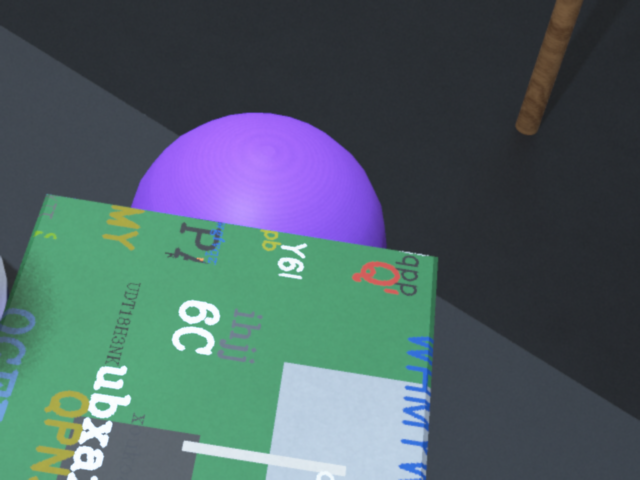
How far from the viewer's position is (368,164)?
4.557 ft

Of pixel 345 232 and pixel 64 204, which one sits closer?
pixel 64 204

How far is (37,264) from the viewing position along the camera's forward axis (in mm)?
173

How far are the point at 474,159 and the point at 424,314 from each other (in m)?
1.26

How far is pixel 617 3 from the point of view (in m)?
1.66

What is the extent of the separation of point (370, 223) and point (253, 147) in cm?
3.8

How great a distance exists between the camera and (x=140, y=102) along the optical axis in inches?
55.58

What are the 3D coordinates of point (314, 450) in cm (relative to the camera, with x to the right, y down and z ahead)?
(-0.1, 2.8, 15.8)

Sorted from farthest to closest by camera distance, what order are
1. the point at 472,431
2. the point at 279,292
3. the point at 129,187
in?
1. the point at 129,187
2. the point at 472,431
3. the point at 279,292

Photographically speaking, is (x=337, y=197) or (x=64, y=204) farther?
(x=337, y=197)

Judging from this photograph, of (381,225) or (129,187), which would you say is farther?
(129,187)

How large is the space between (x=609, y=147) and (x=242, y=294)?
4.398 feet

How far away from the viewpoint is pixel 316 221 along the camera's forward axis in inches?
12.17

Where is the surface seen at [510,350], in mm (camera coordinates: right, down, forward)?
(59, 34, 374)

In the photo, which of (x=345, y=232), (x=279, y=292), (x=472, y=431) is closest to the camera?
(x=279, y=292)

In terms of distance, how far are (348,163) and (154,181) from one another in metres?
0.05

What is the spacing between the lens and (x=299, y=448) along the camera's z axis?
158 millimetres

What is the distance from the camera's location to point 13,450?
0.502 feet

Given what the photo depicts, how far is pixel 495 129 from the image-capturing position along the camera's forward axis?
1.46 metres

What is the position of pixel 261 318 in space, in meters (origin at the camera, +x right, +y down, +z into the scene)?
(-0.008, 0.011, 0.172)

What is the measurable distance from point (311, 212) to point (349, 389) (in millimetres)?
146

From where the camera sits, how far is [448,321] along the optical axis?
37.9 centimetres

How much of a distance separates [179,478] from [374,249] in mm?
49
